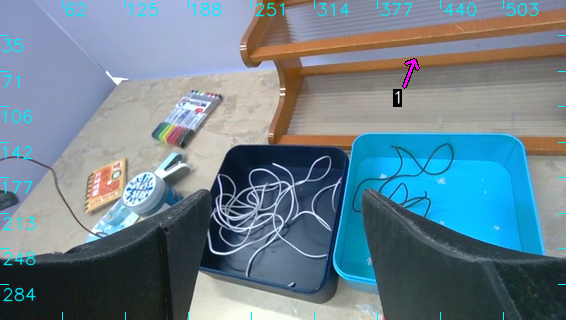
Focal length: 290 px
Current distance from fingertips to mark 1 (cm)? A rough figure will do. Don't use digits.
forty-three centimetres

